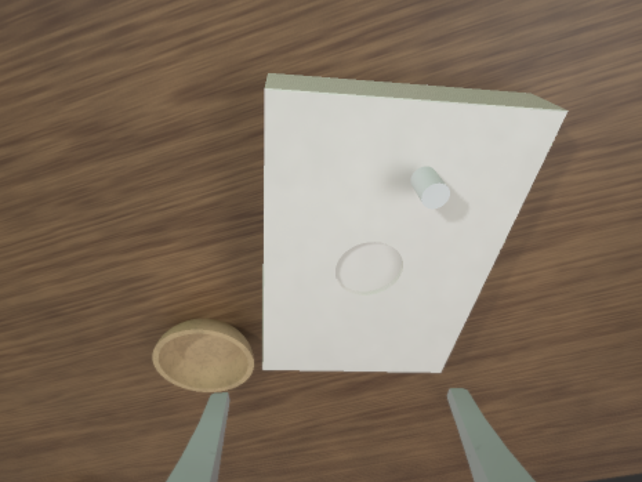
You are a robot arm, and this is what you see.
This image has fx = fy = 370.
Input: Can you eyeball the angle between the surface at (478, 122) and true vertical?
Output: 90 deg
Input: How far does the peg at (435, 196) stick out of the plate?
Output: 2 centimeters
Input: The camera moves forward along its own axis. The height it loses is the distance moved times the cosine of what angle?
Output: 34 deg
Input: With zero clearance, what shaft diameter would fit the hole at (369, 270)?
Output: 4 centimeters
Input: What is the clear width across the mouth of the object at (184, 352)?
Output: 6 centimeters
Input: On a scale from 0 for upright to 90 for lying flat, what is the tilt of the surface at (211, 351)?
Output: 90 deg
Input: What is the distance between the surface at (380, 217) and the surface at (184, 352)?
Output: 19 centimeters
